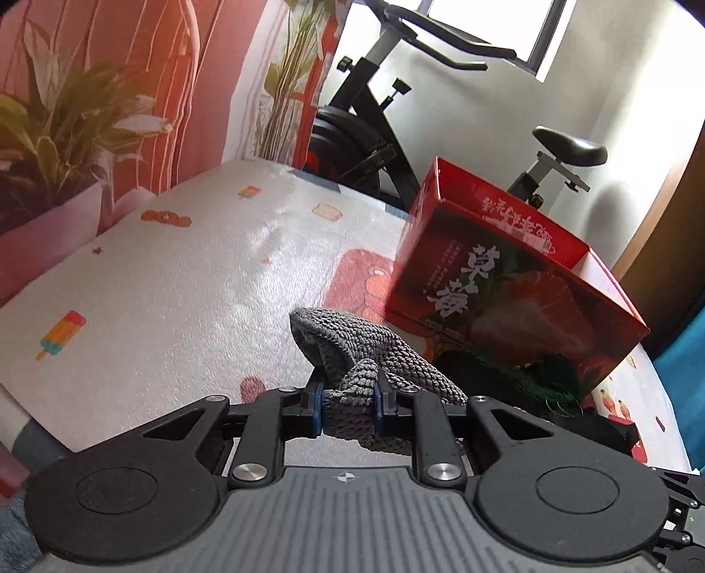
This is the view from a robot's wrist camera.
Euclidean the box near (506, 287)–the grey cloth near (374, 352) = 213 mm.
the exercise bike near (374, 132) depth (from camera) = 868 mm.
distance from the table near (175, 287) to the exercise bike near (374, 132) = 797 mm.
